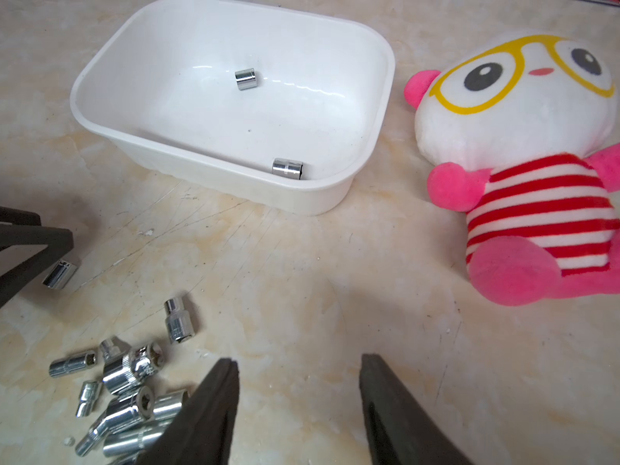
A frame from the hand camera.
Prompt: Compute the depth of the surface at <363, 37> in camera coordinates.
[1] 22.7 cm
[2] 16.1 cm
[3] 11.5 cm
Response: 1

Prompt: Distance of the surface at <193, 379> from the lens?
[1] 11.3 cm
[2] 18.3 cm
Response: 2

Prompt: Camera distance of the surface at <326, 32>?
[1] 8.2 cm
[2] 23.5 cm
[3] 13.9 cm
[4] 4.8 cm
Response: 2

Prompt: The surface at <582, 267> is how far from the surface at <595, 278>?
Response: 1.1 cm.

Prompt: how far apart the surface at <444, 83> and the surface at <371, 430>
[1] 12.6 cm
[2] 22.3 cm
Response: 2

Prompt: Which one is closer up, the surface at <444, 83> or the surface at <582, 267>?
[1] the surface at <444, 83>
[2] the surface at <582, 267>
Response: 2

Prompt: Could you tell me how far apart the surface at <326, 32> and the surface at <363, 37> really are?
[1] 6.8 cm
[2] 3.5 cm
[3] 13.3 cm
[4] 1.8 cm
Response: 2

